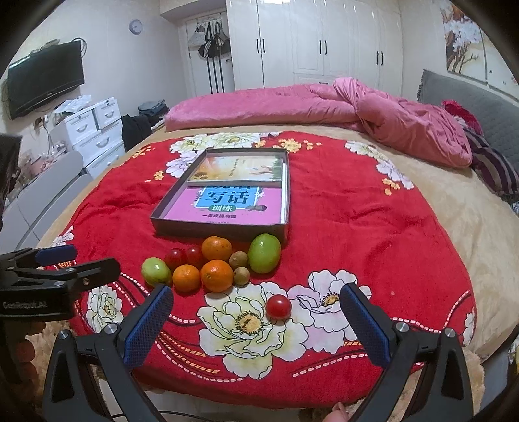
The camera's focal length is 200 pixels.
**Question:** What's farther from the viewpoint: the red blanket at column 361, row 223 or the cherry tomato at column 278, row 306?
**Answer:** the red blanket

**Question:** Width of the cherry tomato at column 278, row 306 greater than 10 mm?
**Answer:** yes

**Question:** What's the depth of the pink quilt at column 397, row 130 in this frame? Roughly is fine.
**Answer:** about 516 mm

